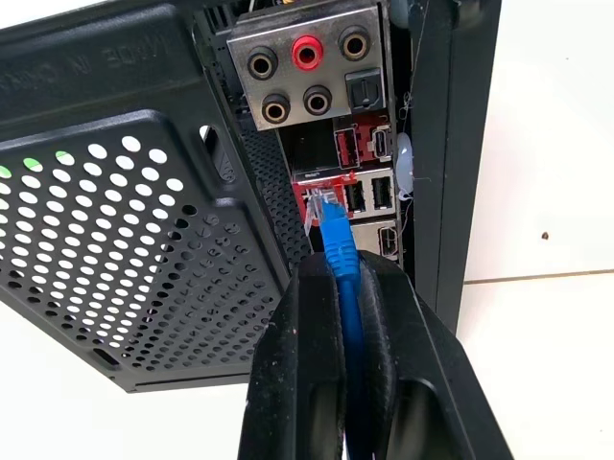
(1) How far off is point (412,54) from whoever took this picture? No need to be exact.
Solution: Estimated at 4 inches.
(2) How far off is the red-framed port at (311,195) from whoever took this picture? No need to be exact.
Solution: Estimated at 5 inches.
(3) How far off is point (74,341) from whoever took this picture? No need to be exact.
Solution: Estimated at 7 inches.
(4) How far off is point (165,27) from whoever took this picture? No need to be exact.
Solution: Estimated at 3 inches.
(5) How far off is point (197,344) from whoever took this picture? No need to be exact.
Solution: Estimated at 7 inches.
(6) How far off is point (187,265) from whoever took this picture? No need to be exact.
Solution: Estimated at 6 inches.
